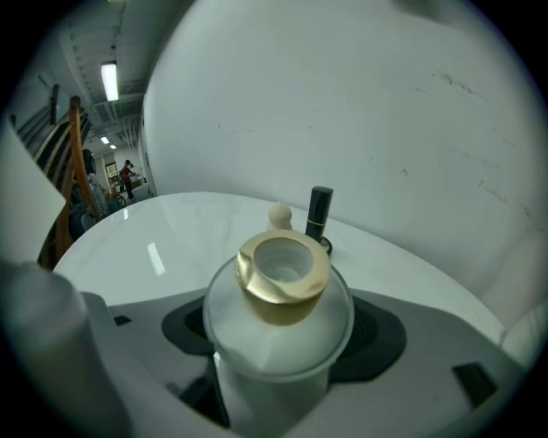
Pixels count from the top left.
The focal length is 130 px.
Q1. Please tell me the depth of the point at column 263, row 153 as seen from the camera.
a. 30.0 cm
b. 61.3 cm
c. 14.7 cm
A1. a.

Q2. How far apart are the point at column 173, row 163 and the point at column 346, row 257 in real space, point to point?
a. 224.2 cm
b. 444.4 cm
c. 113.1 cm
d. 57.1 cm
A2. c.

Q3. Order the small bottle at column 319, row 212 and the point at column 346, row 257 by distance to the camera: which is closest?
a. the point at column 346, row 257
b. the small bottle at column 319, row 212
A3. b.

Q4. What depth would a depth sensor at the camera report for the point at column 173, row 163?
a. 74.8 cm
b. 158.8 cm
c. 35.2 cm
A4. a.

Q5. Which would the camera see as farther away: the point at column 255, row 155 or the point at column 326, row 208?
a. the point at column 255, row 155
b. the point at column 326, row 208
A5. a.

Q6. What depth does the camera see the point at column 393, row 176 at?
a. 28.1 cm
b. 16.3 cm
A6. b.

